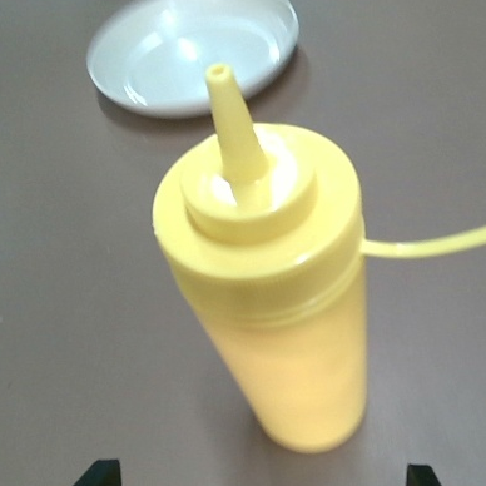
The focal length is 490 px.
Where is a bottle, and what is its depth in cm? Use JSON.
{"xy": [259, 221], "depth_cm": 12.1}
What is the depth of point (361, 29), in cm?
46.5
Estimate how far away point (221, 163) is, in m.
0.132
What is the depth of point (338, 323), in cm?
15.4
